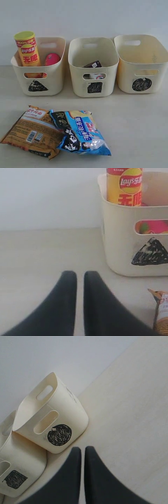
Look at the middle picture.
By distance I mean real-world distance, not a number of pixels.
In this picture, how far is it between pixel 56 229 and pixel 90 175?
17.1 centimetres

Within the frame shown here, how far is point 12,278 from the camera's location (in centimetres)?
51.5

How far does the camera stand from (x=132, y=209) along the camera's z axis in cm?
41.7

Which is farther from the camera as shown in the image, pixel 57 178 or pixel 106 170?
pixel 57 178

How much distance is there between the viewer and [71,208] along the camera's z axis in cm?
67.8

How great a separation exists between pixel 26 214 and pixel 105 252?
0.27 metres

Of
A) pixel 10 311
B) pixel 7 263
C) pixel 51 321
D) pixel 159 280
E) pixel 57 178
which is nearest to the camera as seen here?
pixel 51 321

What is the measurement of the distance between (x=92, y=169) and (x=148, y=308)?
0.35 meters

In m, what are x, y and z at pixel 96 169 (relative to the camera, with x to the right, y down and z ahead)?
(0.031, -0.197, 0.627)

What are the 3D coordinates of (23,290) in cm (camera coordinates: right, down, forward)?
(-10.6, 6.7, 47.8)

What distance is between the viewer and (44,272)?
20.77 inches

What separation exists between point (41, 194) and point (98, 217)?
0.522 ft

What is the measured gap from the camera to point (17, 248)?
24.57 inches

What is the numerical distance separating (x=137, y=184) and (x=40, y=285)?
26.4 centimetres

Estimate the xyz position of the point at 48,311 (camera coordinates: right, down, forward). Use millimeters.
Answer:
(-11, 18, 82)

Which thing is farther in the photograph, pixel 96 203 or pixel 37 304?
pixel 96 203

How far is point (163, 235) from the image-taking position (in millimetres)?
447

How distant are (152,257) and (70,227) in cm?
29.2

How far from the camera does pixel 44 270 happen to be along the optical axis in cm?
53.6

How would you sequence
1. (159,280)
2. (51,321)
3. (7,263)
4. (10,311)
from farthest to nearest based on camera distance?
1. (7,263)
2. (159,280)
3. (10,311)
4. (51,321)

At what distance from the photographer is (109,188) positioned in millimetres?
520

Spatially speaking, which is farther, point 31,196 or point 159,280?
point 31,196

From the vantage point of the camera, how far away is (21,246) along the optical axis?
0.63 metres
